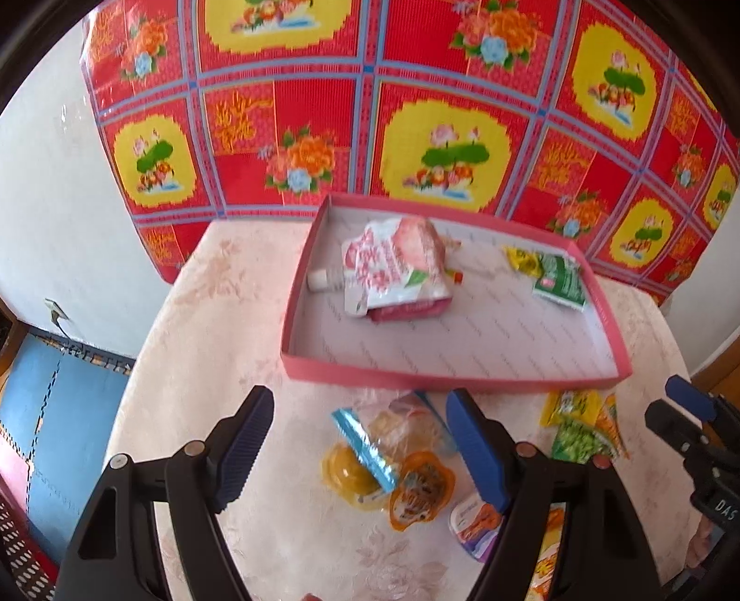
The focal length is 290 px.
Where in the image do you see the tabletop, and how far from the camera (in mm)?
(207, 324), 184 mm

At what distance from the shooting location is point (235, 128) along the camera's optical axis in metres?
0.19

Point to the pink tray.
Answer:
[463,377]

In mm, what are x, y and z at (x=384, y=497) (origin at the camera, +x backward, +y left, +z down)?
(-122, -8, 101)

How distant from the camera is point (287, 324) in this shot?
161 millimetres

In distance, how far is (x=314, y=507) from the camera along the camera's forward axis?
12.1 centimetres

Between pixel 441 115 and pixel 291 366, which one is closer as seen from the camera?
pixel 291 366

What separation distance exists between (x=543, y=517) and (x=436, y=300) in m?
0.15

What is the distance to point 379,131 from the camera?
20.5cm

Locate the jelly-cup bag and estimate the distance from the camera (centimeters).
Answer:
(393,445), 13.1 centimeters

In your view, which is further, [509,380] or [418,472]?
[509,380]

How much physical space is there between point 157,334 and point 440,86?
0.946 feet

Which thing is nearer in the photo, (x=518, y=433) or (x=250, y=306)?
(x=518, y=433)

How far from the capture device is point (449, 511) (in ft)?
0.41

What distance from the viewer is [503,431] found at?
0.08 meters

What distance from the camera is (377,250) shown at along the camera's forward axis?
0.20m

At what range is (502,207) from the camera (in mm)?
252

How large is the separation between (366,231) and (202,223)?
0.655ft

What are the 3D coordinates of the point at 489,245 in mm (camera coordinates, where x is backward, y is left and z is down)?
(-277, -125, -59)

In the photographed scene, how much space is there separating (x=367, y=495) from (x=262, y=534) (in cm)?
6.3
